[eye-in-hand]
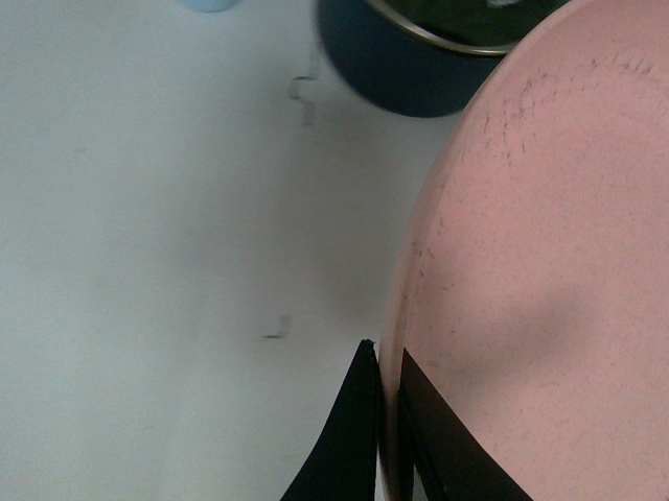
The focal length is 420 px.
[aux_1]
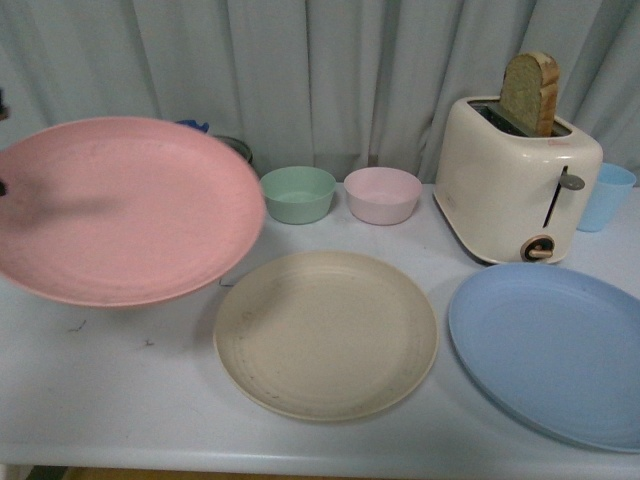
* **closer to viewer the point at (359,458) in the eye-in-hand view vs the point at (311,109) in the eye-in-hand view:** The point at (359,458) in the eye-in-hand view.
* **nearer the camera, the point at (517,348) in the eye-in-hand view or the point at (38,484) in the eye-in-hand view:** The point at (517,348) in the eye-in-hand view.
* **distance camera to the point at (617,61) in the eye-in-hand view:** 15.1 centimetres.
